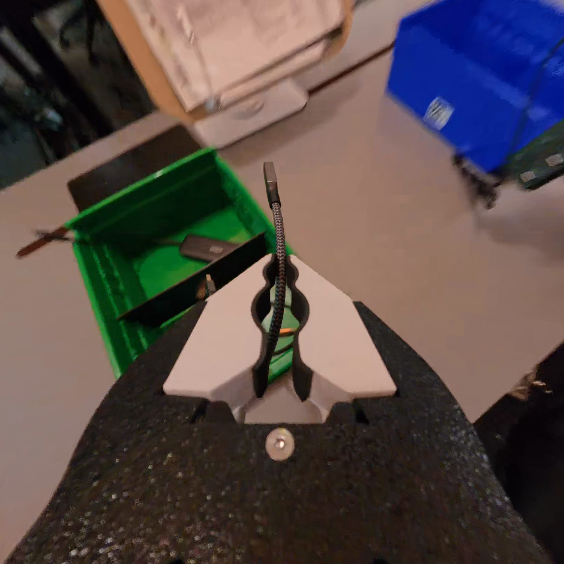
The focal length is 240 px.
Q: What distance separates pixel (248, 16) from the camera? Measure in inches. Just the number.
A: 12.6
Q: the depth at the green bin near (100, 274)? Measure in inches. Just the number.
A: 11.5
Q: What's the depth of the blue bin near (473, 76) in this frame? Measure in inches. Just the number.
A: 13.1
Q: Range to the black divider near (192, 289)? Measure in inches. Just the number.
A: 12.2
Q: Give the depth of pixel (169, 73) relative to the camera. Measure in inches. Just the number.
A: 12.4
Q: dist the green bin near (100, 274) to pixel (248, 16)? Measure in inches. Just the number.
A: 15.5
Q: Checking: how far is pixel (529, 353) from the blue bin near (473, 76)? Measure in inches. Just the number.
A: 15.2
